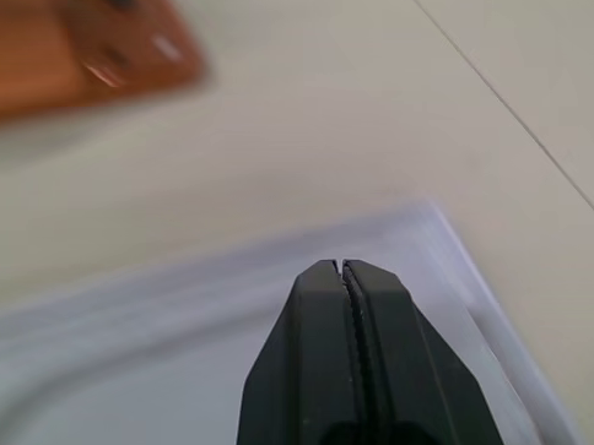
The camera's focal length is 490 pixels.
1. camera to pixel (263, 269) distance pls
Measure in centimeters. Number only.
16.5
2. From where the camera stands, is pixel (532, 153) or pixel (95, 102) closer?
pixel (95, 102)
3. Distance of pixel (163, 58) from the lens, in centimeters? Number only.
20.5
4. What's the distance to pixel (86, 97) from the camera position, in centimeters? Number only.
19.2
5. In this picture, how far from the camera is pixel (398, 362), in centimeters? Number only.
6.4
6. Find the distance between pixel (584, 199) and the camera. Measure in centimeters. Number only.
21.9
